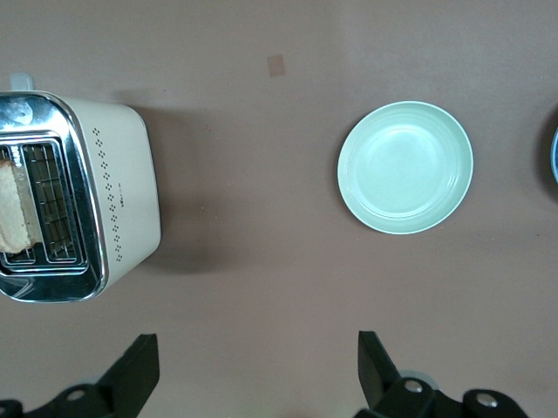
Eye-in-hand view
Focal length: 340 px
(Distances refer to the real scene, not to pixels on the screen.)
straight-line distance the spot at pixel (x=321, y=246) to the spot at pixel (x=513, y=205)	30.8 centimetres
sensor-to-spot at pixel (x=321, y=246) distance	56.2 centimetres
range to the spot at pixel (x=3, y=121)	36.0 centimetres
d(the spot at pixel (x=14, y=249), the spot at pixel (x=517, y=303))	72.7 centimetres
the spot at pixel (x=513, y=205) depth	52.7 centimetres
